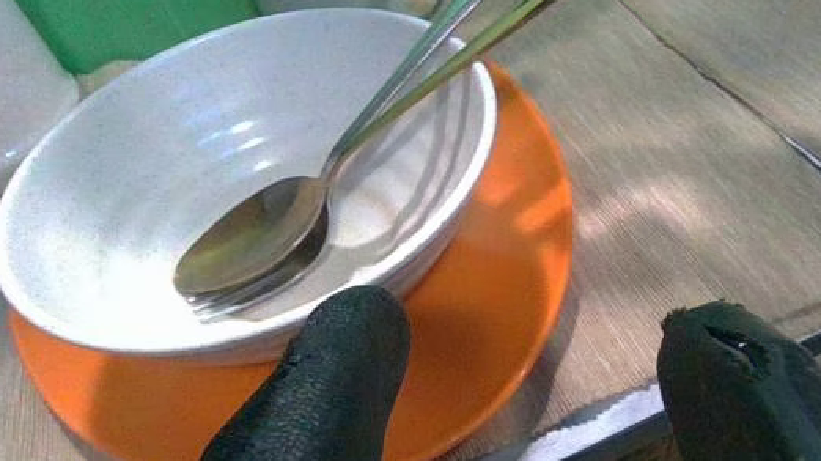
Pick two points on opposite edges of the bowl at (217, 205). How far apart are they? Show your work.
Physical size: about 15.0 cm
Edges: (13, 305), (487, 74)
Size in the image = sqrt((487 - 13)^2 + (305 - 74)^2) = 527 px
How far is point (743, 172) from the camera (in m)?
0.257
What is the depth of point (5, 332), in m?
0.250
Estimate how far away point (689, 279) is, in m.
0.226
